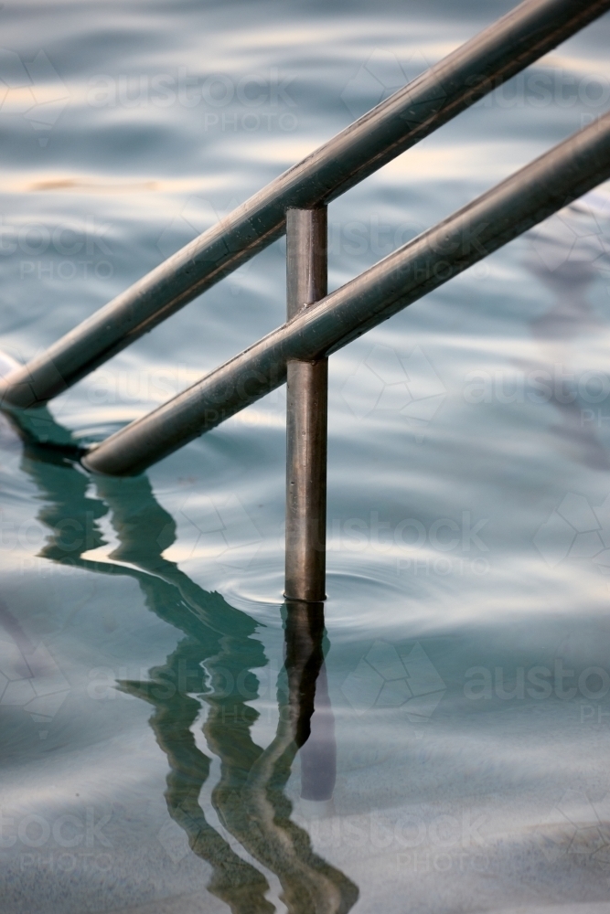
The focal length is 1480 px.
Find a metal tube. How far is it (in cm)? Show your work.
Position in the image: (305, 415)
Endpoints: (305, 209), (305, 599)
Span in pixels = 599 − 209 = 390 px
Physical span ≈ 43.0 cm
Depth = focal length × physical span / span in pixels = 1480 × 43.0 / 390 = 163.2 cm
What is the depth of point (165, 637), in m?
1.702
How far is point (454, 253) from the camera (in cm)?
145.3
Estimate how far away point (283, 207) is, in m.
1.640
